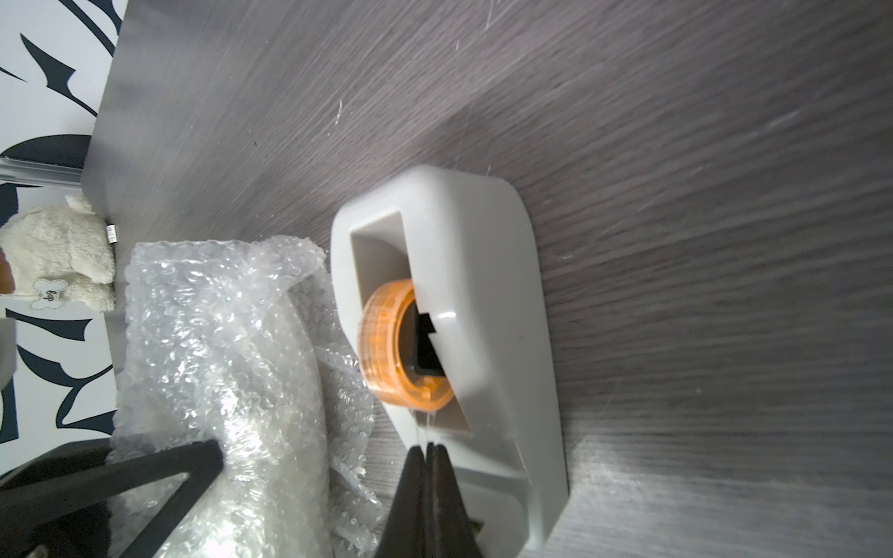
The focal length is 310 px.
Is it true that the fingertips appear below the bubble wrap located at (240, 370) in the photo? Yes.
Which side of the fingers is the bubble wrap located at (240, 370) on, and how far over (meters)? The side offset from the fingertips to the bubble wrap located at (240, 370) works out to 0.091 meters left.
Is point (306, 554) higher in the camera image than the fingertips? No.
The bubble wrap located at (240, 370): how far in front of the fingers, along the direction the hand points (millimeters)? To be level with the bubble wrap located at (240, 370), the gripper must still advance 51 millimeters.
